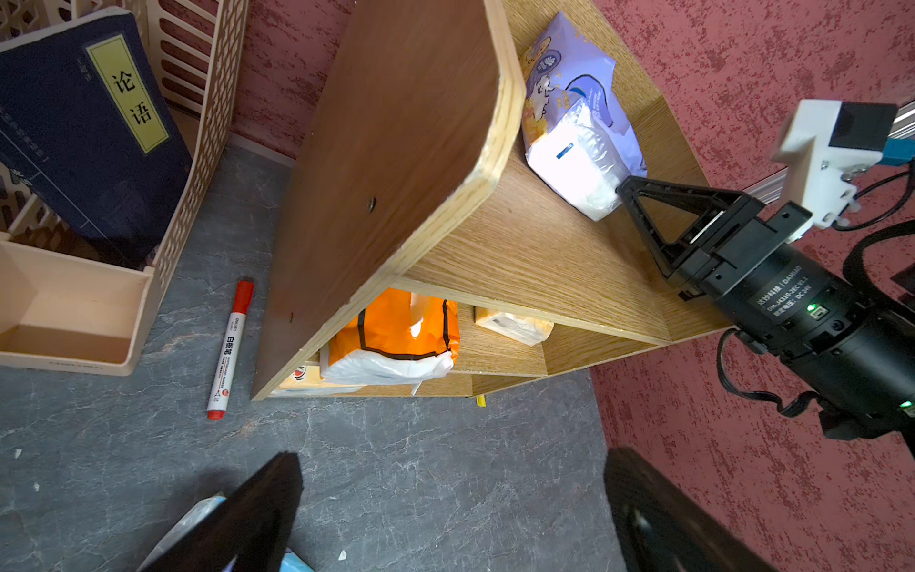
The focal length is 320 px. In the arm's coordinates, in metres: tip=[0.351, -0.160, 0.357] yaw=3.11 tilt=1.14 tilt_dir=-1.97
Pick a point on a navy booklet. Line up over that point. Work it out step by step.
Navy booklet: pixel (89, 134)
Where the gripper would land: (248, 484)
Offset right in the image ~ -0.201 m
Offset up in the image ~ 0.231 m
Image right, in the arm's axes = (cos(yaw), sin(yaw)) = (cos(3.11), sin(3.11)) = (-1.000, 0.032)
Image up, in the arm's axes = (-sin(yaw), cos(yaw)) = (-0.032, -1.000)
Move = offset right * image right + offset up * image up = -0.201 * (-1.000, 0.032) + 0.231 * (-0.032, -1.000) = (0.194, -0.237) m
Goal = tip + move = (0.351, -0.160) + (0.194, -0.237) = (0.545, -0.397) m
Length of the move = sqrt(0.194**2 + (-0.237)**2) = 0.306 m
Already lined up (within 0.02 m)? 0.306 >= 0.02, so no
